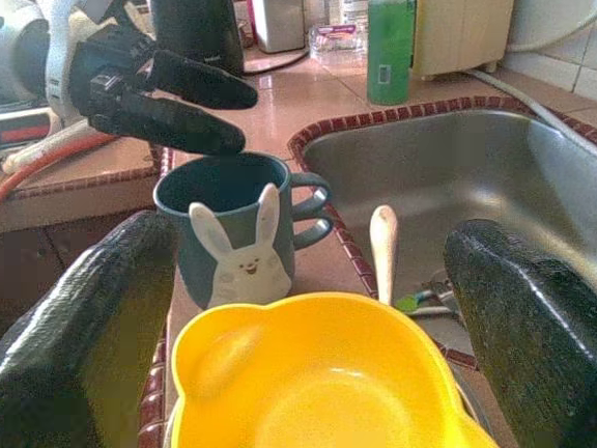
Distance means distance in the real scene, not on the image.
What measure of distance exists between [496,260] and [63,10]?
250mm

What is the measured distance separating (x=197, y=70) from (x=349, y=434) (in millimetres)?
244

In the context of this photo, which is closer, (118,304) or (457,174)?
(118,304)

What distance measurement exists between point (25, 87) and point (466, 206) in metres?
0.57

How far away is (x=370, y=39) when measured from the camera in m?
0.56

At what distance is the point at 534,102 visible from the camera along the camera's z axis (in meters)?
0.54

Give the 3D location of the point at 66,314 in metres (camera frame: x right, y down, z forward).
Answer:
(-0.034, 0.013, 0.060)

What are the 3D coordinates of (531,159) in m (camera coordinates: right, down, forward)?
(0.306, -0.086, 0.553)

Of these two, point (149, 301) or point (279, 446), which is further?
point (279, 446)

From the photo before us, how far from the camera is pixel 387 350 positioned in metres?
0.19

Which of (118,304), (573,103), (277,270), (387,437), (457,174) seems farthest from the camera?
(457,174)

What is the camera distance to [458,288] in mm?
96

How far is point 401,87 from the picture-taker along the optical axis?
1.912ft

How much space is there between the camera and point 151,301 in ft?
0.27

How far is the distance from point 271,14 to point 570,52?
0.56 m

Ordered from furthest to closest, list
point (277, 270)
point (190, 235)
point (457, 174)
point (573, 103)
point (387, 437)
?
point (457, 174)
point (573, 103)
point (277, 270)
point (190, 235)
point (387, 437)

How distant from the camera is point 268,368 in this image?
8.01 inches

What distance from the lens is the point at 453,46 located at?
60.7 cm

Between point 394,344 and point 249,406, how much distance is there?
7.4 cm

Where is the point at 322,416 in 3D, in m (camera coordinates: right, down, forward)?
(0.011, 0.087, 0.193)

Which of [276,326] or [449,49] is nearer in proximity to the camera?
[276,326]

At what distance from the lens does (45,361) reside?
0.05 metres

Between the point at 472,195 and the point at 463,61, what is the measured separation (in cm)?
20.2
